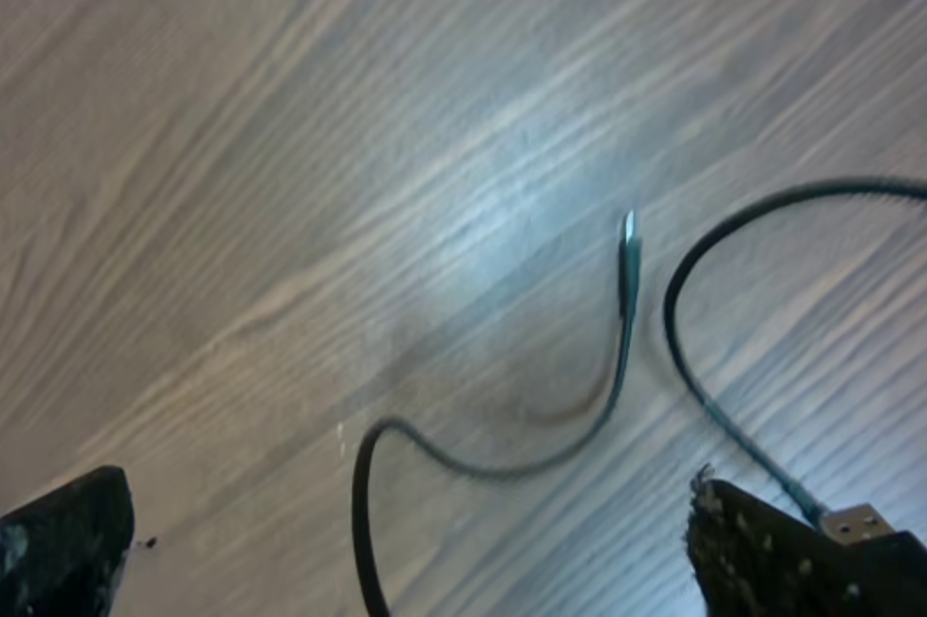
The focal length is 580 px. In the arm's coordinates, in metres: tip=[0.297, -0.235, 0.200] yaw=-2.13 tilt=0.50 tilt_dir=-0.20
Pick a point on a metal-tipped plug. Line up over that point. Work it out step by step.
Metal-tipped plug: pixel (628, 246)
Spot straight below the gripper: (494, 368)
Gap right in the image ≈ 0.066 m
Gap up in the image ≈ 0.062 m
Image right, in the arm's axes = (cos(yaw), sin(yaw)) = (cos(-2.13), sin(-2.13)) = (-0.531, -0.848)
Image up, in the arm's axes = (-sin(yaw), cos(yaw)) = (0.848, -0.531)
Move = gap right * image right + gap up * image up = 0.066 * (-0.531, -0.848) + 0.062 * (0.848, -0.531) = (0.018, -0.089) m
Target = tip + move = (0.297, -0.235) + (0.018, -0.089) = (0.315, -0.324) m
Distance to move = sqrt(0.018^2 + (-0.089)^2) = 0.091 m
Lined up before the move (within 0.02 m)? 0.091 >= 0.02, so no
